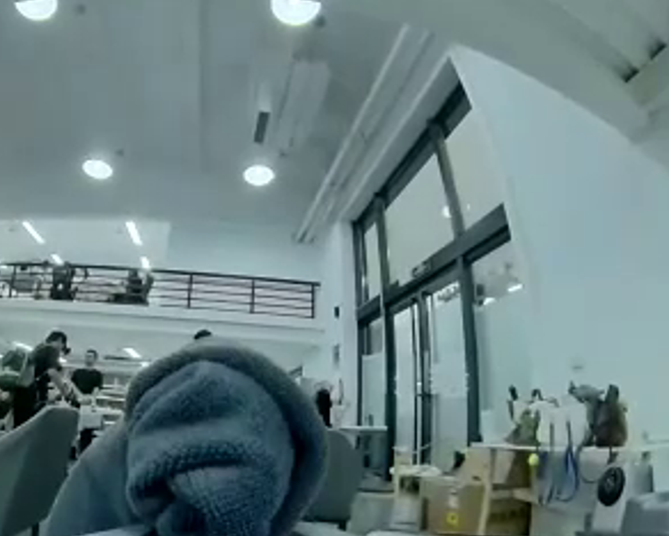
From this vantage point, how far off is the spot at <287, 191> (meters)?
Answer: Maybe 6.14 m.
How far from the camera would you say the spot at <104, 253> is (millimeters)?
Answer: It's roughly 5429 mm from the lens.
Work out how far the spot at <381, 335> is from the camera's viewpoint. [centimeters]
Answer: Looks like 495 cm.
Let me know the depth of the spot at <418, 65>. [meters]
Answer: The camera is 4.17 m from the spot at <418, 65>.
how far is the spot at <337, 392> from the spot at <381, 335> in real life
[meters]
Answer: Somewhere around 1.13 m.
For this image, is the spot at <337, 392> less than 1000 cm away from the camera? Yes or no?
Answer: yes
